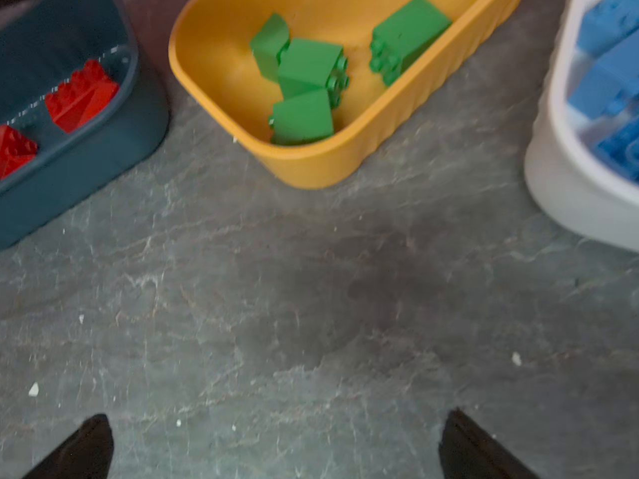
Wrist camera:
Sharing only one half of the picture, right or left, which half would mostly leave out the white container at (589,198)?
left
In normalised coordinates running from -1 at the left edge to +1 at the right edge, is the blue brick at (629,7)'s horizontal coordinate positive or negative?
positive
